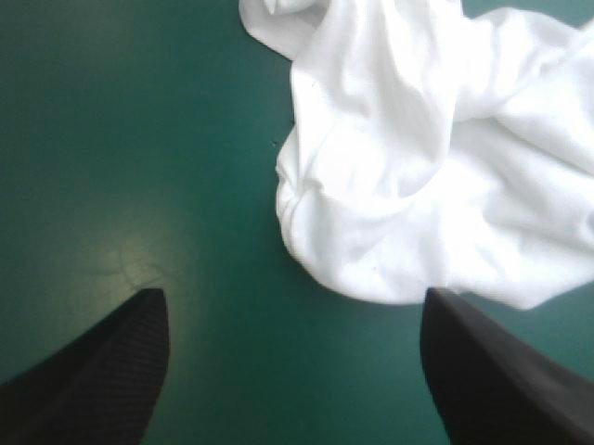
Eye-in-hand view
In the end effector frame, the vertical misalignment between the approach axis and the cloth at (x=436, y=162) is 17 mm up.
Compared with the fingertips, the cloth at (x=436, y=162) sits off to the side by 61 mm to the right.
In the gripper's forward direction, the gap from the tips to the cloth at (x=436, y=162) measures 90 mm.
